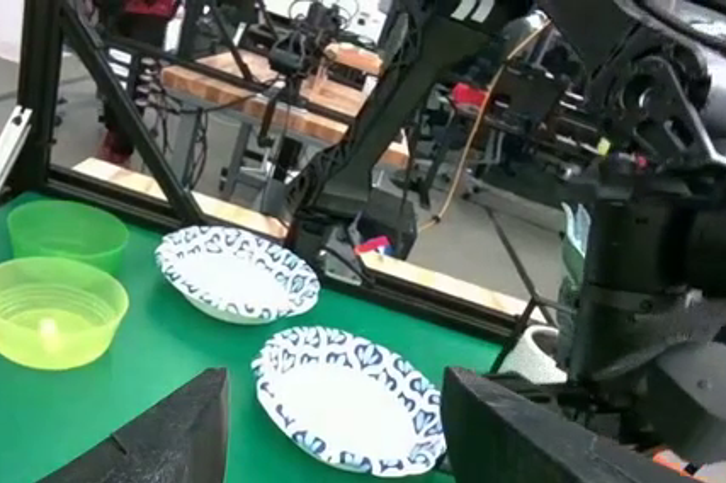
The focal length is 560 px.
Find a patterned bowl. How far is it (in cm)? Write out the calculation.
Position in the image: (240, 278)
Opposite edges: (162, 244), (309, 309)
Size in the image = sqrt((309 - 162)^2 + (309 - 244)^2) = 161 px
Actual size: about 17.7 cm
Distance from the camera = focal length * actual size / size in the image = 560 * 17.7 / 161 = 61.6 cm
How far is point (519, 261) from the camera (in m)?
3.441
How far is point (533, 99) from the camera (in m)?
3.561
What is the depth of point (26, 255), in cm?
54.1
